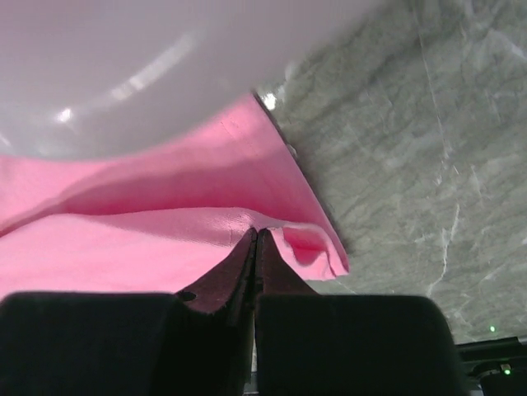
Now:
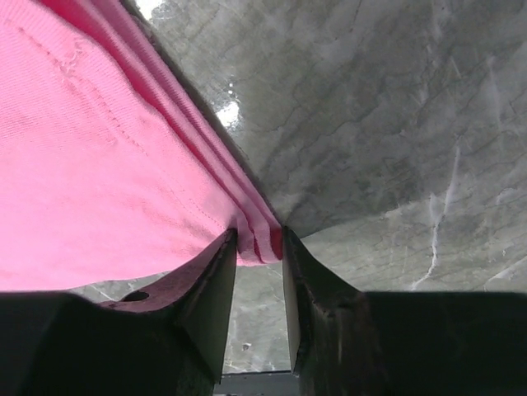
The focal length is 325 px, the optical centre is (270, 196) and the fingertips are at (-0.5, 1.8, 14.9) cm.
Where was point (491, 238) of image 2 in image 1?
[480, 254]
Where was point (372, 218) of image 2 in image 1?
[406, 243]
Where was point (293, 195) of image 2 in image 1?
[358, 230]
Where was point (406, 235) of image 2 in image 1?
[427, 253]
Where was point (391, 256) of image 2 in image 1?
[416, 266]
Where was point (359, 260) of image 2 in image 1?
[395, 269]
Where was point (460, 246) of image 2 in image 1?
[461, 259]
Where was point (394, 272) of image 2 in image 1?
[418, 277]
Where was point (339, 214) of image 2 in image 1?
[385, 241]
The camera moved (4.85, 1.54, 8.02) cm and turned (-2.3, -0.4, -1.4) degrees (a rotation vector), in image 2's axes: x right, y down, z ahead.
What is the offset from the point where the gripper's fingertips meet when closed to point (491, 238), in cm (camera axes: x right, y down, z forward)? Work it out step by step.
Match in image 1: (480, 254)
Lens distortion: small, but the point shifts too little to triangulate reliably
Depth by eye ≈ 13.0 cm
Right of the camera ≈ 9.0 cm
Down from the camera ≈ 1.7 cm
From the fingertips = (right, down, depth) - fingertips = (9.0, 1.7, 13.0) - (-0.5, 1.8, 14.9) = (9.5, -0.1, -1.9) cm
Between the fingers? no
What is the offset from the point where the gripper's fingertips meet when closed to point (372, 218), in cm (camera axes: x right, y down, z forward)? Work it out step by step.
Match in image 1: (406, 243)
Lens distortion: small
With the camera's turn undone = (406, 243) rotated by (2.3, 0.4, 1.4) degrees = (407, 233)
Parallax in x = 407 - 372 = 35 px
Pixels from centre = 407 - 270 = 137 px
Depth = (focal length * move right - pixels from centre * move ahead) / parallax = (325 * 4.85 - 137 * 8.02) / 35 = (1576.25 - 1098.74) / 35 = 477.51 / 35 = 13.6 cm
Right of the camera = (x - centre x) * depth / focal length = (372 - 270) * 13.6 / 325 = 4.3 cm
Down from the camera = (y - centre y) * depth / focal length = (218 - 196) * 13.6 / 325 = 0.9 cm
From the fingertips = (right, down, depth) - fingertips = (4.3, 0.9, 13.6) - (-0.5, 1.8, 14.9) = (4.8, -0.9, -1.3) cm
Between the fingers? maybe
